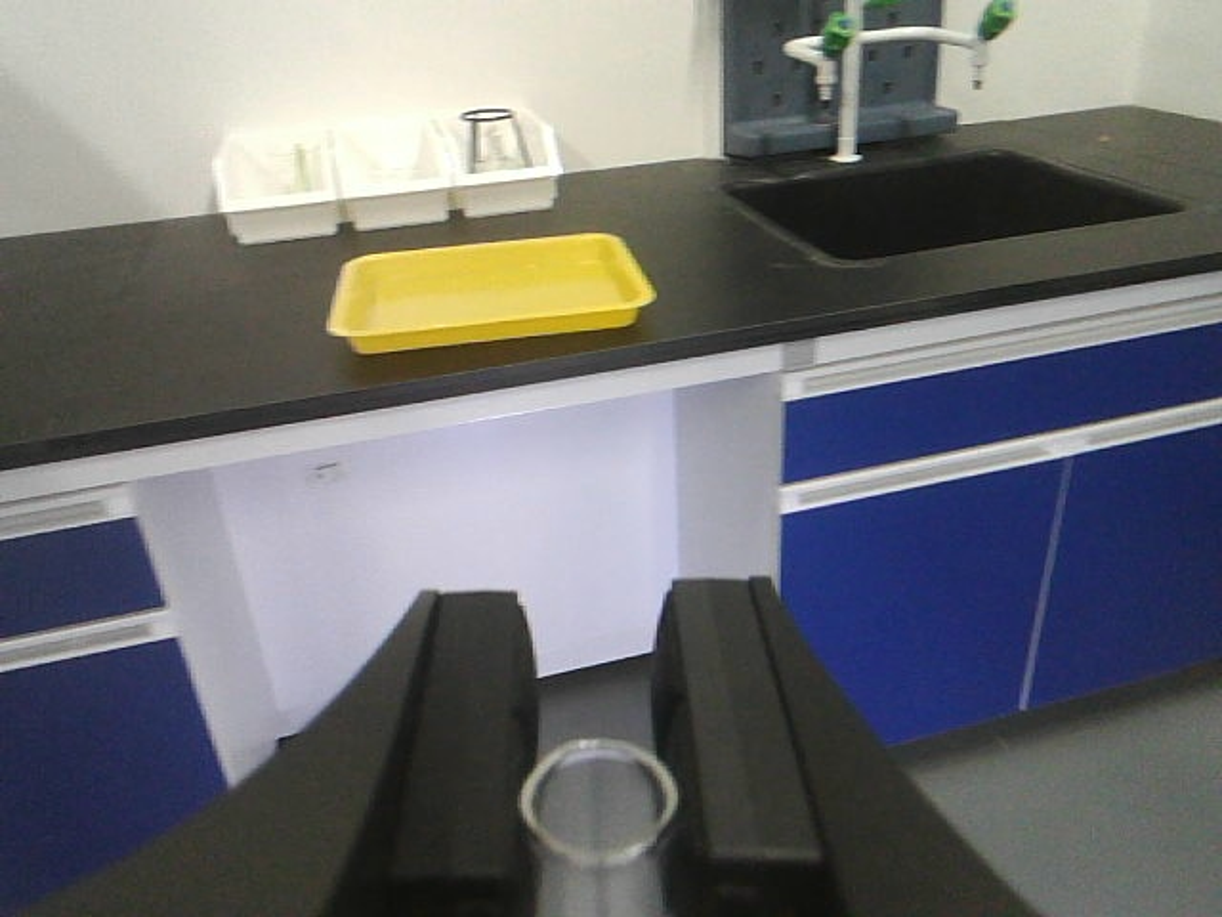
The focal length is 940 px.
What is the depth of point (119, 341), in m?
1.029
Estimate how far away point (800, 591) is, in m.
1.168
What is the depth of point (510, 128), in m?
1.427
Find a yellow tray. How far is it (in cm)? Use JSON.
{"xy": [493, 291], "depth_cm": 111.9}
